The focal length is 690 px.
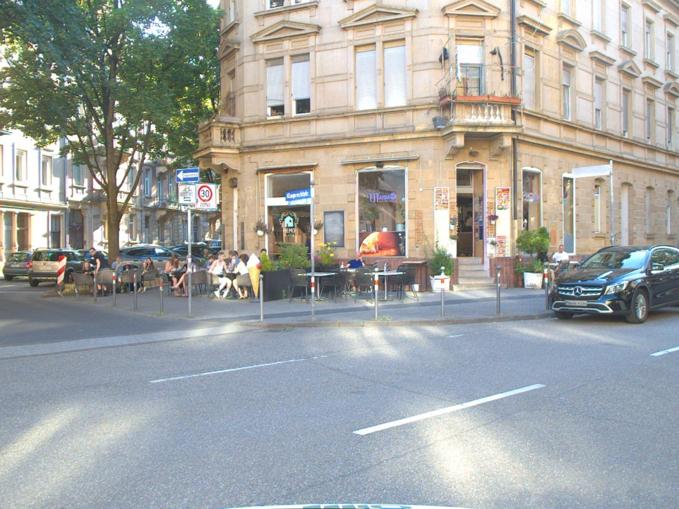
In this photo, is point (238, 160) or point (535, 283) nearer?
point (535, 283)

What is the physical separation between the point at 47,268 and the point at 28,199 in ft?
38.3

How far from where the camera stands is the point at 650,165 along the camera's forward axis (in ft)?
102

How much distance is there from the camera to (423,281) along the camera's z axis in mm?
21368

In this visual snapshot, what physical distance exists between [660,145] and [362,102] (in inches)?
679

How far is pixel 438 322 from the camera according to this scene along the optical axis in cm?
1455

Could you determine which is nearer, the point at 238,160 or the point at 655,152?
the point at 238,160

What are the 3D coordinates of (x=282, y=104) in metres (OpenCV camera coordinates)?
(-2.00, -4.99, 23.87)

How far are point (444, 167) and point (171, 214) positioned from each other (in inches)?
1696

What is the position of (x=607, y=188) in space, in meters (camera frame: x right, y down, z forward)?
(10.76, -2.53, 27.79)

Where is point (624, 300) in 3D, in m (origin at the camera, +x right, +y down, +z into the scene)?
(5.57, 0.87, 13.55)

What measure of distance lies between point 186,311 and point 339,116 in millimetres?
8853

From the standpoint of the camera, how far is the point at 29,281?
33753 millimetres

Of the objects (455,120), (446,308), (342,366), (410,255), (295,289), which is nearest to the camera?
(342,366)

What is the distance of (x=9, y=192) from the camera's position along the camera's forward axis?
3752cm

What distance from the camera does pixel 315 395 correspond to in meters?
7.35

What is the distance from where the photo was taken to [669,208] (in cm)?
3426

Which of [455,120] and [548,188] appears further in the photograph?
[548,188]

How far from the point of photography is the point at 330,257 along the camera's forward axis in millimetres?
22047

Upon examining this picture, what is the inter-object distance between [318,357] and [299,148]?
14.3m

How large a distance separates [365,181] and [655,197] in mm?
15583

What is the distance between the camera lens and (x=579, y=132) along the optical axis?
25.8 m

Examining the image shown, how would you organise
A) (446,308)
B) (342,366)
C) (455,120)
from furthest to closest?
(455,120) → (446,308) → (342,366)
